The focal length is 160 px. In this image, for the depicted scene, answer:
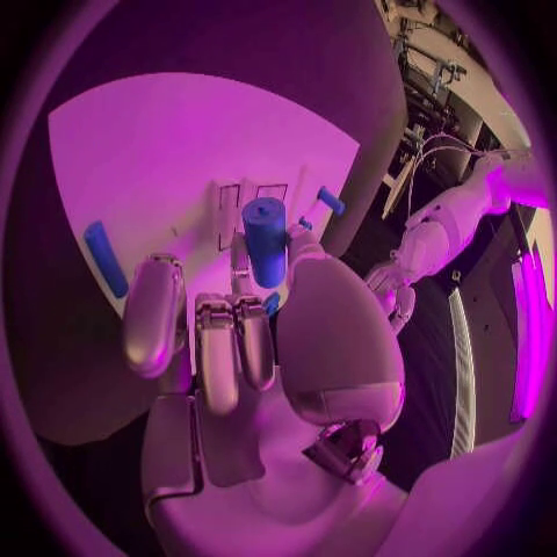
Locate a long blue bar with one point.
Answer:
[105, 259]

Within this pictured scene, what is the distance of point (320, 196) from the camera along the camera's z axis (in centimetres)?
22.5

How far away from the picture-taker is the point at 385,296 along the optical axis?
0.284m

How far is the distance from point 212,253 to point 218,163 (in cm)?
7.8

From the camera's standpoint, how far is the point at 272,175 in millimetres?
156

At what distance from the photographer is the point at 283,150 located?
5.68 inches

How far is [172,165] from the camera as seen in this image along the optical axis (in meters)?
0.085

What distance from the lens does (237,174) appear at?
0.128m

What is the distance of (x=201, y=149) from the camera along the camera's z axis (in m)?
0.094

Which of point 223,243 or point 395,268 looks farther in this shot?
point 395,268

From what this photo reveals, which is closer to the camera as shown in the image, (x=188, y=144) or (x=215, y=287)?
(x=188, y=144)

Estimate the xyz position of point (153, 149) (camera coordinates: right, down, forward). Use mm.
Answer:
(-79, -67, 70)

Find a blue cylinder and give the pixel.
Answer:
[263, 240]

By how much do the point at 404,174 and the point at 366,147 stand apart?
1.234 metres

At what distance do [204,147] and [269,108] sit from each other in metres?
0.064

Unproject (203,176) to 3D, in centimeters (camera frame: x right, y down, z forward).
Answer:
(-5.7, -6.4, 10.8)

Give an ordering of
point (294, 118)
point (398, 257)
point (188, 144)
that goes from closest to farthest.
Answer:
point (188, 144)
point (294, 118)
point (398, 257)

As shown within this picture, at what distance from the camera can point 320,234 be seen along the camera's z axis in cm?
34.7

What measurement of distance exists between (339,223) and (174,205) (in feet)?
1.331
